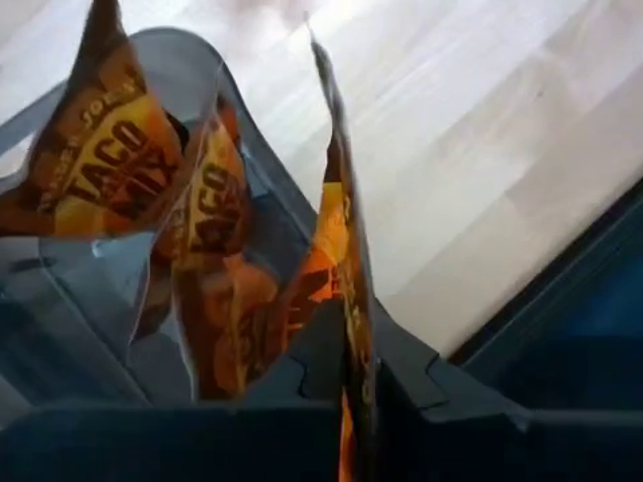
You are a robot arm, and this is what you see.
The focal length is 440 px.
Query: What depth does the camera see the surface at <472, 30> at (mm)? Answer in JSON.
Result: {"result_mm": 244}
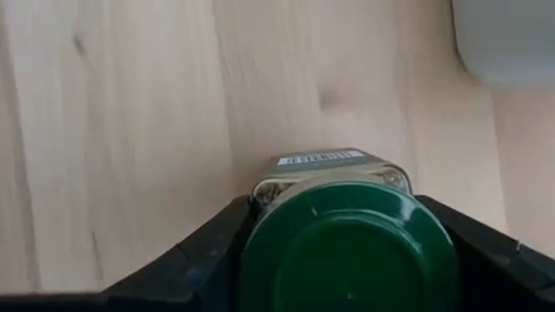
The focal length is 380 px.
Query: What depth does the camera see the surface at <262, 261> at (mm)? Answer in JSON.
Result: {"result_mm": 74}
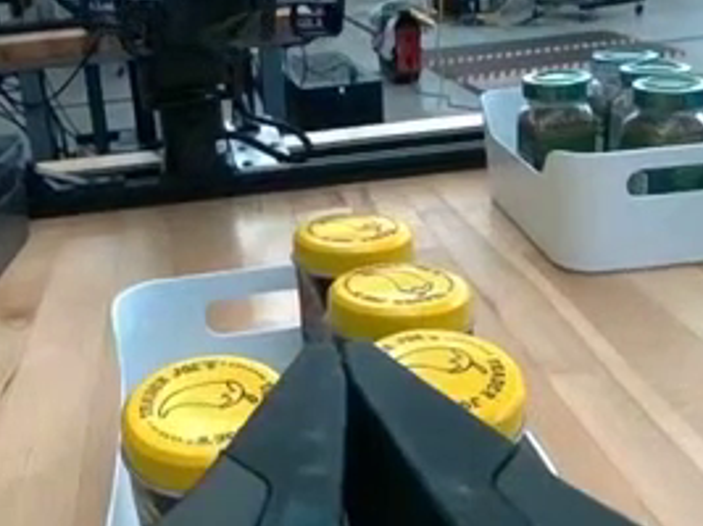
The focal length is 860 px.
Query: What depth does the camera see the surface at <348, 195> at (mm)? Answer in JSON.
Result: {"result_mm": 741}
